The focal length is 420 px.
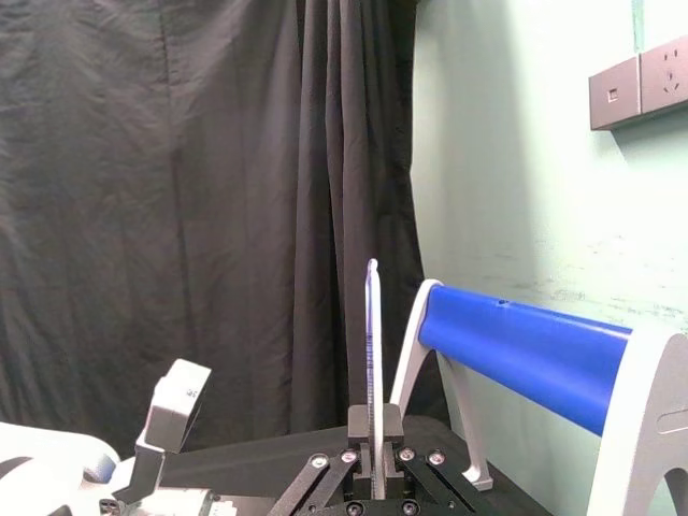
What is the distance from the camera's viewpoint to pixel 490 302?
0.39 m

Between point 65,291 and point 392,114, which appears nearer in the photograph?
point 392,114

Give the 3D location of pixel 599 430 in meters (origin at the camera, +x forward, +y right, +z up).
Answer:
(0.261, 0.156, -0.103)

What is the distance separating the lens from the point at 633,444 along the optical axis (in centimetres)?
23.4

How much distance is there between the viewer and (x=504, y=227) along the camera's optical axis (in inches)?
38.17

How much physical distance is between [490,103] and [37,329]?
1.42 m

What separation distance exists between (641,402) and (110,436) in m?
1.43

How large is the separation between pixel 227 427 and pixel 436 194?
3.017 feet

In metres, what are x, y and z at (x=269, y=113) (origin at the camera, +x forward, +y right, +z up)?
(1.150, -0.215, 0.412)

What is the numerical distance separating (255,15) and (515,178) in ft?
2.68

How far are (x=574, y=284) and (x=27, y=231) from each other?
57.72 inches

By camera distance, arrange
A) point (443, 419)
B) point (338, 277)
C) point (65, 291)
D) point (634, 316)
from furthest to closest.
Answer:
point (65, 291) > point (443, 419) > point (338, 277) > point (634, 316)

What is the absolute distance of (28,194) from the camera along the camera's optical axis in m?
1.25

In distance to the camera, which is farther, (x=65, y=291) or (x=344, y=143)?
(x=65, y=291)

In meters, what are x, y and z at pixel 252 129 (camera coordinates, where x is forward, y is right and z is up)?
(1.160, -0.264, 0.372)

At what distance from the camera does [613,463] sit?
0.24 metres

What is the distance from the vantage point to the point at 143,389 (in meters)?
1.25

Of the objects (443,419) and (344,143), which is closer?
(344,143)

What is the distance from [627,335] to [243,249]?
3.398 ft

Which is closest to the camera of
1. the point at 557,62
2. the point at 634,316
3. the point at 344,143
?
the point at 634,316

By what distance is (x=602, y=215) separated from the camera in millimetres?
713

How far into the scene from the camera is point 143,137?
3.933ft

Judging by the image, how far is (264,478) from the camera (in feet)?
1.95
